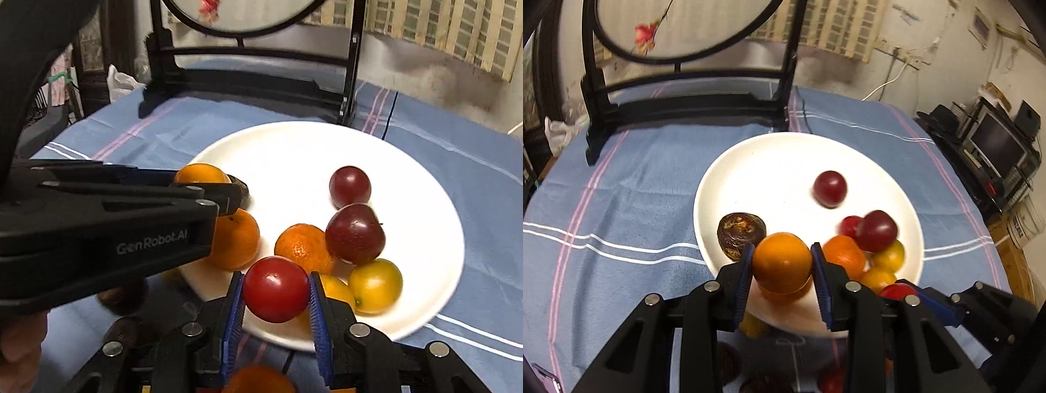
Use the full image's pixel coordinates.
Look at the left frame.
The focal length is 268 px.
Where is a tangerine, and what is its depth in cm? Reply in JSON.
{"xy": [304, 248], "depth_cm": 17.2}
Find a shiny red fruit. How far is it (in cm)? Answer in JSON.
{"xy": [275, 292], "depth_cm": 10.2}
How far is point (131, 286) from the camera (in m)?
0.174
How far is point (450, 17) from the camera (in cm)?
55.1
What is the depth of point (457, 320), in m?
0.167
